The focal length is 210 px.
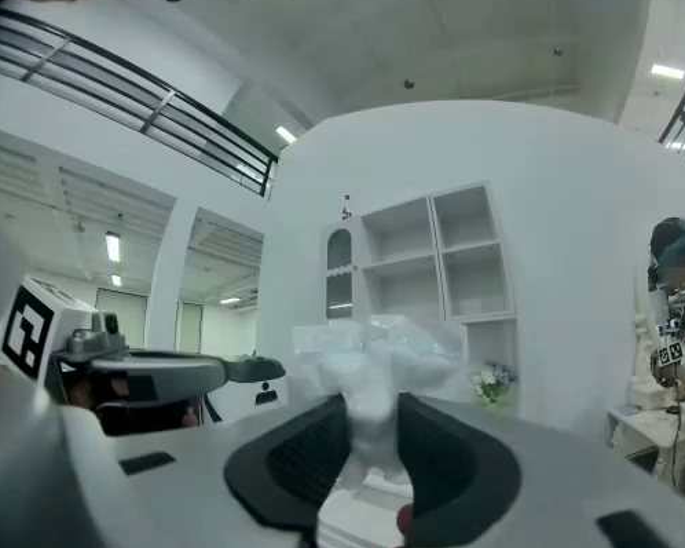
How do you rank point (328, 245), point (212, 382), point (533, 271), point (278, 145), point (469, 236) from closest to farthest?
point (212, 382), point (533, 271), point (469, 236), point (328, 245), point (278, 145)

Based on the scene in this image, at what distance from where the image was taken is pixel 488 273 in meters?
0.914

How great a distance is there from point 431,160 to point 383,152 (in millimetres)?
457

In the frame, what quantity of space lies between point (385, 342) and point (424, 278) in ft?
3.660

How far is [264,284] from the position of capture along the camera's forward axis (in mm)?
2142

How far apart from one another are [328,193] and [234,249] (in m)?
1.834

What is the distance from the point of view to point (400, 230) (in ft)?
4.254

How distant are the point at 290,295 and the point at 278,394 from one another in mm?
833

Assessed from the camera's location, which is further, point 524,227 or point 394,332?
point 524,227

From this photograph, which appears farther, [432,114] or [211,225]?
[211,225]

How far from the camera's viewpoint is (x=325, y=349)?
0.343 feet

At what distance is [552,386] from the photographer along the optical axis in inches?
23.11

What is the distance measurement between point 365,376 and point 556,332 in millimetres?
1147

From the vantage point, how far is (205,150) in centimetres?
229.1

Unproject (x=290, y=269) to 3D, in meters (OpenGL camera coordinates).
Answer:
(-0.472, 0.047, -1.902)

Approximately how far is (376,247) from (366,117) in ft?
5.073

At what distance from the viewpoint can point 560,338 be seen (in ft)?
2.044

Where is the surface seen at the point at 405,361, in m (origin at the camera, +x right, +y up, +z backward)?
(0.032, -0.045, -0.098)

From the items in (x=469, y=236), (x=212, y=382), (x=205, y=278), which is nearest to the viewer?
(x=212, y=382)

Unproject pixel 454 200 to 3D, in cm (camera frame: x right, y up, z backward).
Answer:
(56.9, 39.6, -95.6)

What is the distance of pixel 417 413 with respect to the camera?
76 millimetres

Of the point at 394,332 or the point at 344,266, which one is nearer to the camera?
the point at 394,332

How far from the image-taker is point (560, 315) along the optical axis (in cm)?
64.7
